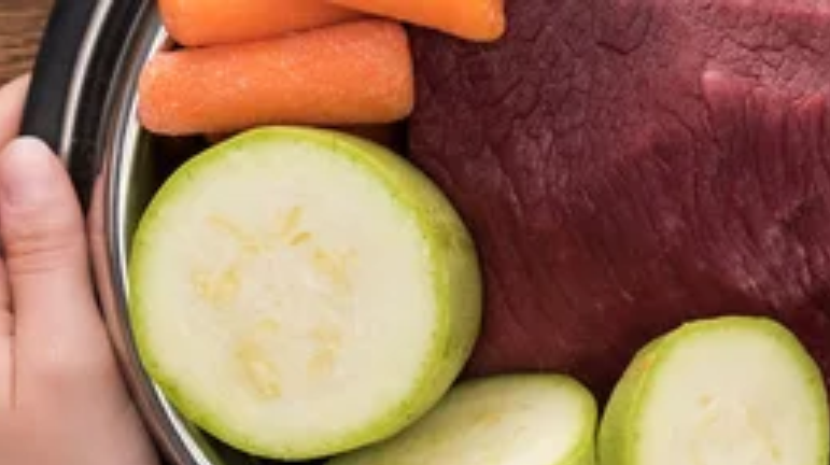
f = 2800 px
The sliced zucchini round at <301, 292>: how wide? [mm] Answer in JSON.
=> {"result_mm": 89}
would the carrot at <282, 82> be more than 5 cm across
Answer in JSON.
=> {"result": false}
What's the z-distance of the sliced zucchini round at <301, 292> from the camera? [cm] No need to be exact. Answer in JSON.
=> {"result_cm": 71}
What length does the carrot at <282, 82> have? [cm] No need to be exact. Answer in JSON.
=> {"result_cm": 7}
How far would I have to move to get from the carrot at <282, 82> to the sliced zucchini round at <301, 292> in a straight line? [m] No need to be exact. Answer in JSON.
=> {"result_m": 0.06}
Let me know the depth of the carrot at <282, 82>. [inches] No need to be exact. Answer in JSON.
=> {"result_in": 29}
